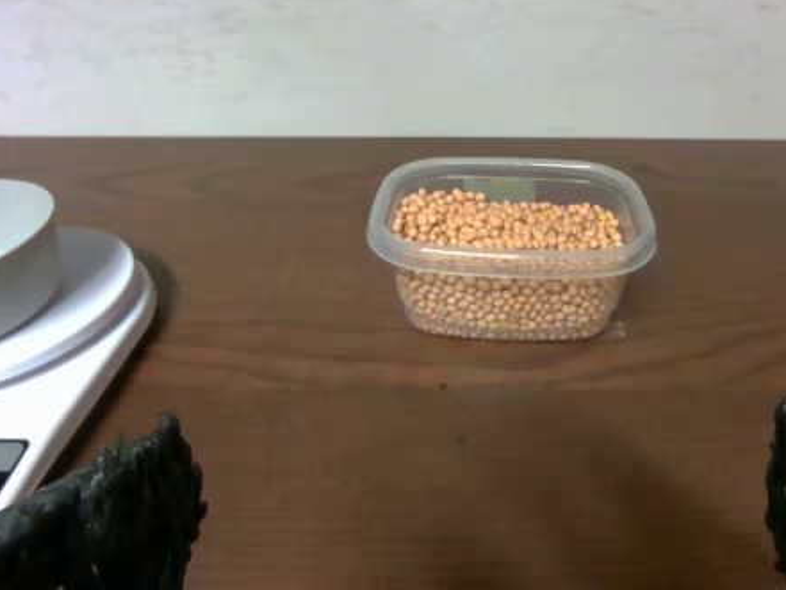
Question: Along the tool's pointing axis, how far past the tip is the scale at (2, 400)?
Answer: Around 15.1 centimeters.

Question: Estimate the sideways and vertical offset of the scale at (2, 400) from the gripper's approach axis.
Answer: Left: 22.7 centimeters / down: 10.3 centimeters.

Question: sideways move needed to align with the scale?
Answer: Left: 22.7 centimeters.

